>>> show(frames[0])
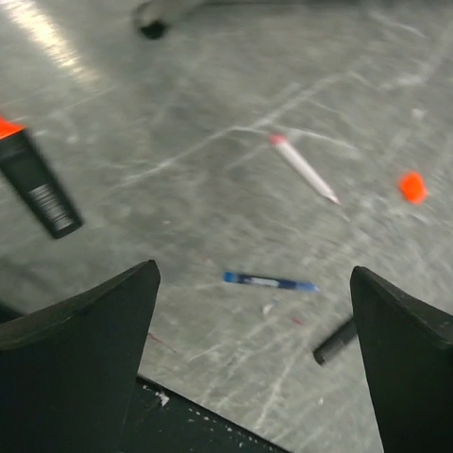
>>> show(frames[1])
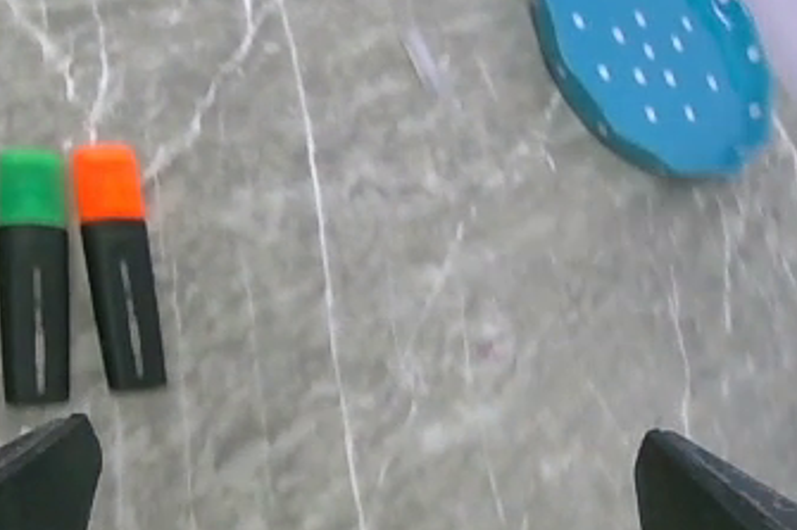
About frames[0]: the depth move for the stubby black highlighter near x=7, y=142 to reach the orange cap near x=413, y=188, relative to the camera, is farther
